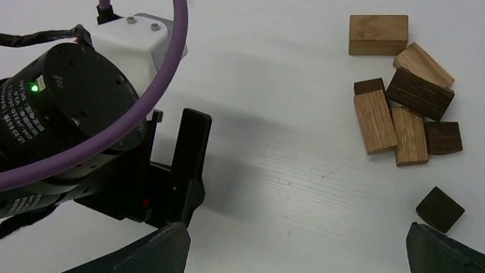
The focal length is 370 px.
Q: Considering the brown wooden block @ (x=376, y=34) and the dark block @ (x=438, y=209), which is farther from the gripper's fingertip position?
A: The brown wooden block
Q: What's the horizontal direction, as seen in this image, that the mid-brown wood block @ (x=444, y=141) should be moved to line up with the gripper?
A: Left
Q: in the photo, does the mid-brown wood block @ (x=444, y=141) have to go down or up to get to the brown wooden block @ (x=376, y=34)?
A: Up
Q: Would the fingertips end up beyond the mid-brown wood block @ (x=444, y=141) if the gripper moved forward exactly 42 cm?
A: Yes
